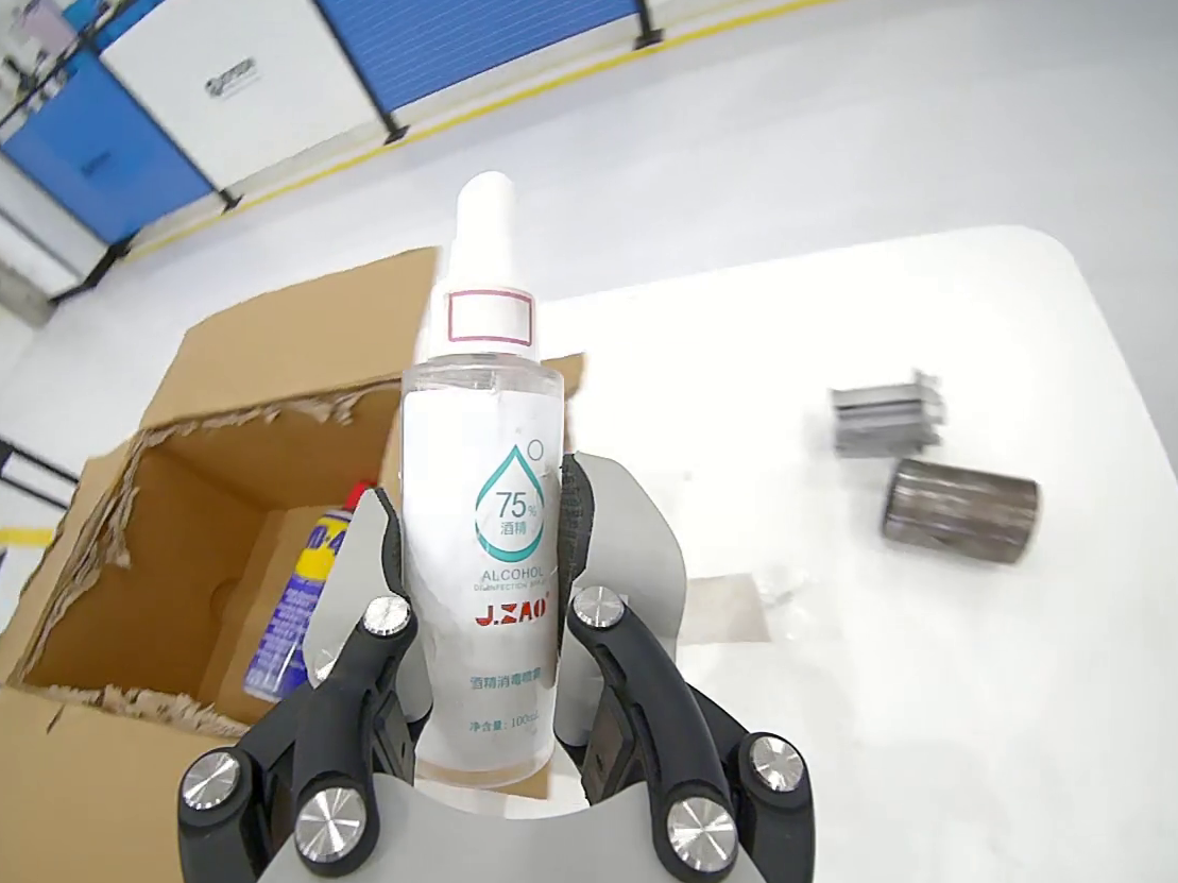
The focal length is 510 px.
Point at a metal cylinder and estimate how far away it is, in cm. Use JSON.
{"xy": [976, 514], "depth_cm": 27.3}
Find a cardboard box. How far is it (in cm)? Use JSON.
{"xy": [165, 569], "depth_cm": 46.0}
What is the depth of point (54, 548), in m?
0.44
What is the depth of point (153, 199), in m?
3.42
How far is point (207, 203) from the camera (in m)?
3.46
